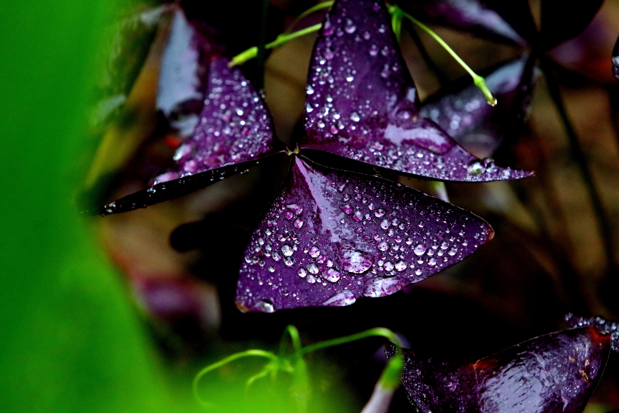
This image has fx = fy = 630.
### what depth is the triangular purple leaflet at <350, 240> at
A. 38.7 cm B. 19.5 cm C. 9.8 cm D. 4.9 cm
C

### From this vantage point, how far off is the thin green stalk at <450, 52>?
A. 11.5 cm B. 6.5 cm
A

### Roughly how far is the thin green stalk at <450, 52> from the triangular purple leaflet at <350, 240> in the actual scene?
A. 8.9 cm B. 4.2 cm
B

